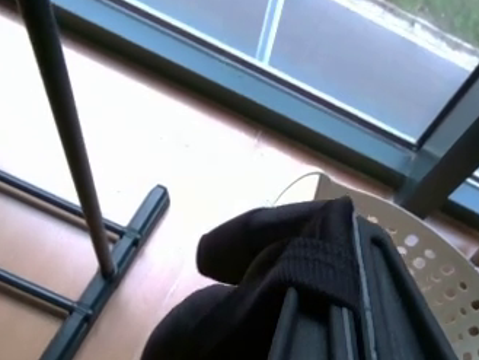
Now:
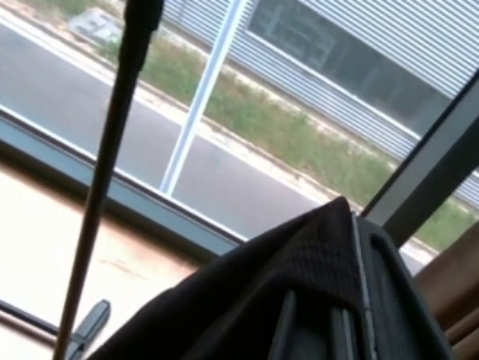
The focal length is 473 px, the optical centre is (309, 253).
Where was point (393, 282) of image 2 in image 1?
on the gripper
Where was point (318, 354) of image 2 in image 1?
on the gripper
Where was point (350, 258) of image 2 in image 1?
on the gripper
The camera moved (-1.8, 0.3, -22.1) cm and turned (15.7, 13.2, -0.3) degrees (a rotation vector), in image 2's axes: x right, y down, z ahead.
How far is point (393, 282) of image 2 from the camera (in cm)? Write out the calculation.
Match in image 1: it moves with the camera, so can't triangulate
Depth by eye: about 12.4 cm
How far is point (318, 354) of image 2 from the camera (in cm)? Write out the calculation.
Match in image 1: it moves with the camera, so can't triangulate
Depth by eye: about 10.6 cm
